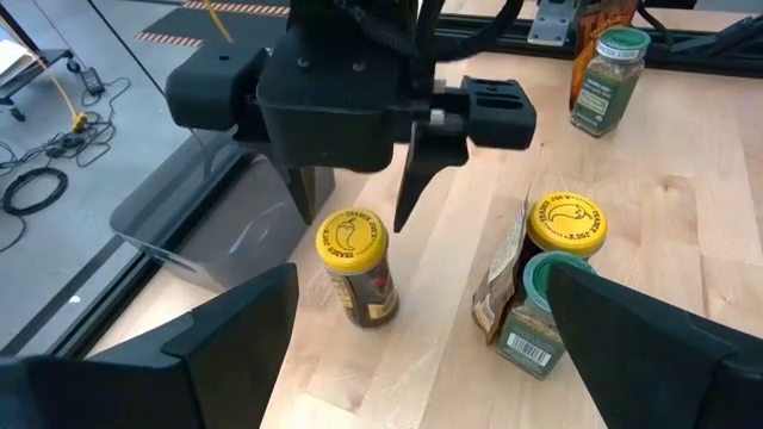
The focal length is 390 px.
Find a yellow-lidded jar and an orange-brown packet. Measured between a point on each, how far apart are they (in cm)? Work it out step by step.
Yellow-lidded jar: at (566, 227), depth ≈ 24.7 cm
Orange-brown packet: at (501, 280), depth ≈ 25.7 cm
Gap across the image ≈ 5.3 cm
Depth gap = 25.7 - 24.7 = 1.0 cm
Straight-line distance = √(gap across the image² + depth gap²) = √(5.3² + 1.0²) = 5.4 cm
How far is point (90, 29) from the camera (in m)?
2.96
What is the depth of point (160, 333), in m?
0.07
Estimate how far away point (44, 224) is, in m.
1.69
